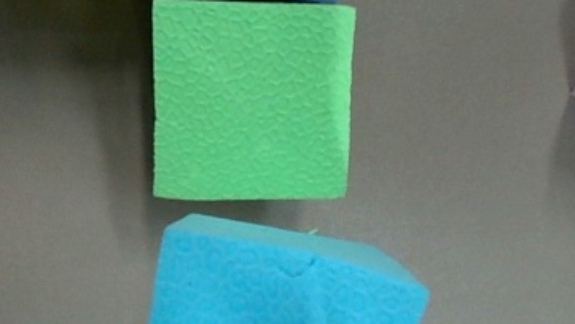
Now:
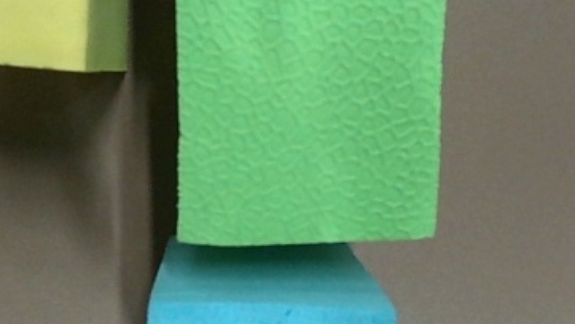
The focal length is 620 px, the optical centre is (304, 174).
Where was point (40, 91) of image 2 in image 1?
[85, 16]
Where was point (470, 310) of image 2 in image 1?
[443, 183]
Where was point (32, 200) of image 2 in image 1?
[84, 105]
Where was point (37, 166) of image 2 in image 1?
[86, 78]
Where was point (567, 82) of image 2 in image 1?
out of view
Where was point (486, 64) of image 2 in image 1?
out of view
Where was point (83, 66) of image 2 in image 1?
out of view
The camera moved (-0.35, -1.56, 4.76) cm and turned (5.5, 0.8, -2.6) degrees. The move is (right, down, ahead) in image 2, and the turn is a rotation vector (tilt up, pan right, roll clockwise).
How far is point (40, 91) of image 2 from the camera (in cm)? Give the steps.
In image 1: (85, 16)
Lens distortion: small
Corrected for the turn = (85, 16) rotated by (-5.5, -0.8, 2.6) degrees = (86, 68)
Shift in x = 86 − 40 = 46 px
Pixels from centre = 86 − 304 = -218 px
Depth = (focal length × move right − pixels from centre × move ahead) ÷ shift = (620 × (-0.35) − (-218) × 4.76) ÷ 46 = (-217 − (-1037.68)) ÷ 46 = 820.68 ÷ 46 = 17.8 cm
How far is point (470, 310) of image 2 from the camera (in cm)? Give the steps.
In image 1: (443, 183)
Lens distortion: small
Corrected for the turn = (443, 183) rotated by (-5.5, -0.8, 2.6) degrees = (433, 249)
Shift in y = 249 − 310 = -61 px
Pixels from centre = 249 − 174 = 75 px
Depth = (focal length × move down − pixels from centre × move ahead) ÷ shift = (620 × (-1.56) − 75 × 4.76) ÷ (-61) = (-967.2 − 357) ÷ (-61) = -1324.2 ÷ (-61) = 21.7 cm
